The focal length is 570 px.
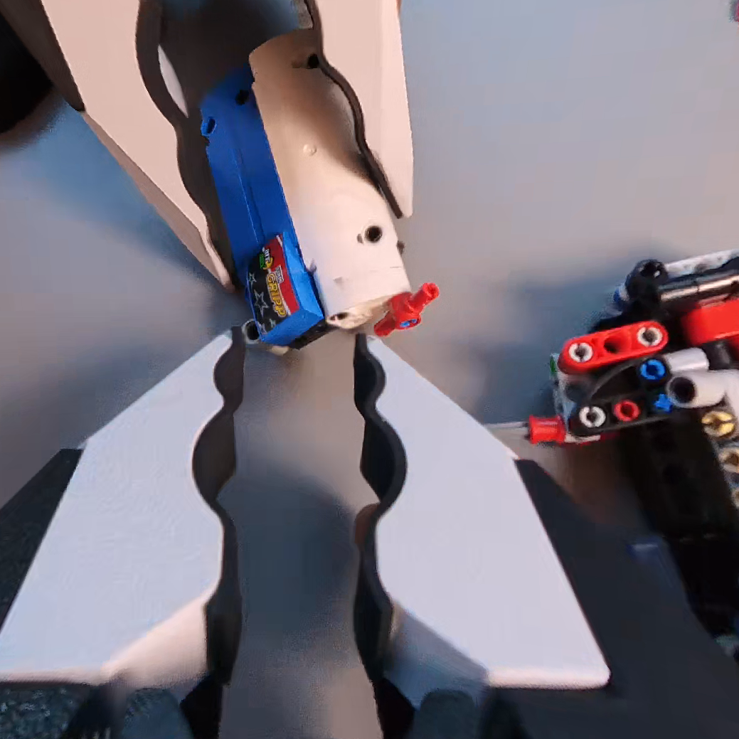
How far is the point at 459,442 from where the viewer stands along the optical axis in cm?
9.9

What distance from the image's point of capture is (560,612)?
0.234ft

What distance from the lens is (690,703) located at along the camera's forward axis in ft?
0.208

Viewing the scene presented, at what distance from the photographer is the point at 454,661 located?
66 millimetres

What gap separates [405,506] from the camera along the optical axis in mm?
85

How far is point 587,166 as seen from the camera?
7.57 inches

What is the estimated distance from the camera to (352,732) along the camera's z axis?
0.484 feet

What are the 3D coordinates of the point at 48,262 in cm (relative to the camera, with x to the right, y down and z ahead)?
(-11.8, -3.8, 19.7)

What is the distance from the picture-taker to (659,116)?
0.196 metres

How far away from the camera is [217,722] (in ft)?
0.489
